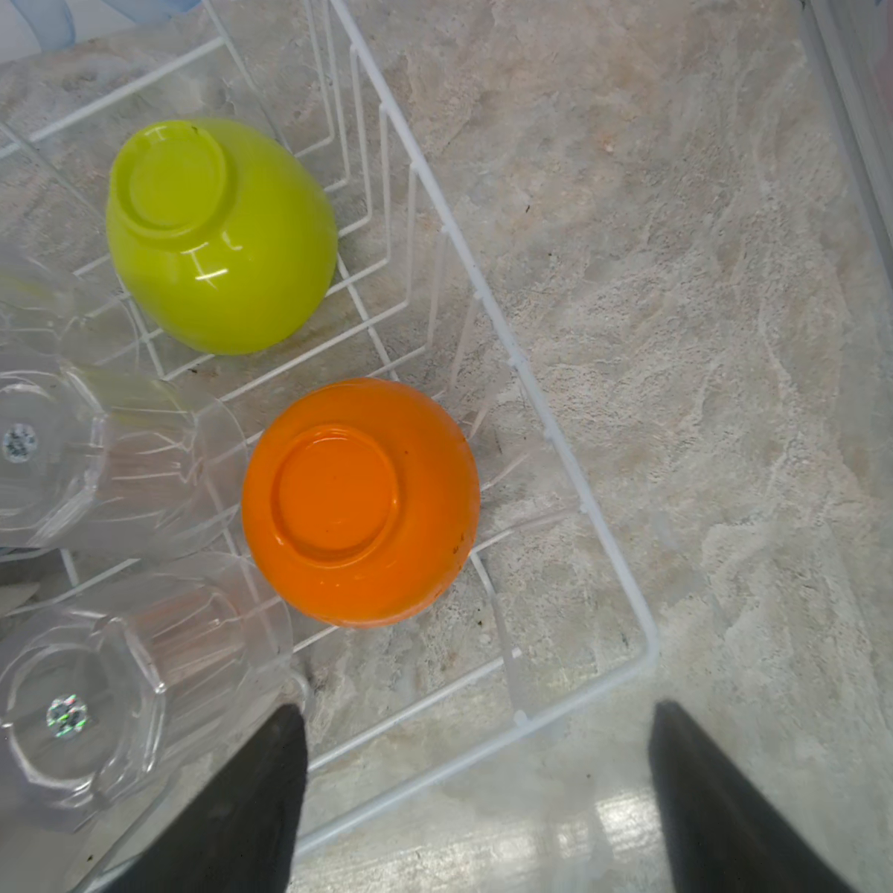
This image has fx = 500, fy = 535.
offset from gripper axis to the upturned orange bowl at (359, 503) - 1.8 inches to the left / 0.9 inches down
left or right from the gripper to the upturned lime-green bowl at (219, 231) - Left
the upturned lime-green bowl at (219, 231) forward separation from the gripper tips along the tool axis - 7.1 inches
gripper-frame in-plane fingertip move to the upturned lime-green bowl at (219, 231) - 4.4 inches to the left / 2.7 inches up
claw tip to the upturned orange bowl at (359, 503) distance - 4.8 inches
